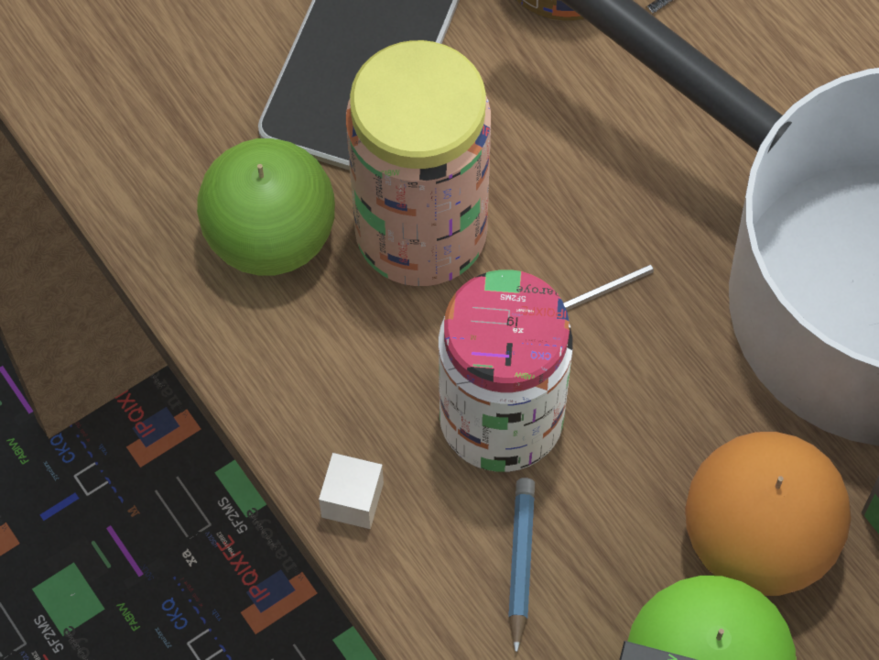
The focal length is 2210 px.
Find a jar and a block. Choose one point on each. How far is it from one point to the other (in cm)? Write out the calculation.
Jar: at (504, 369), depth ≈ 101.7 cm
Block: at (351, 490), depth ≈ 108.6 cm
Offset across the image ≈ 9.5 cm
Depth offset = 108.6 − 101.7 = 6.9 cm
Total distance = √(offset across the image² + depth offset²) = √(9.5² + 6.9²) = 11.7 cm
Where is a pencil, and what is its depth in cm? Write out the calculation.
Position in the image: (521, 557)
Edges: (516, 651), (526, 478)
Size in the image = √((526 − 516)² + (651 − 478)²) = 173 px
True size ≈ 8.8 cm
Distance from the camera = focal length × true size ÷ size in the image = 2210 × 8.8 ÷ 173 = 112.4 cm
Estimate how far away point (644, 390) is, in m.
1.135
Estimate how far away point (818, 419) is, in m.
1.118
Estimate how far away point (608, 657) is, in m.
1.075
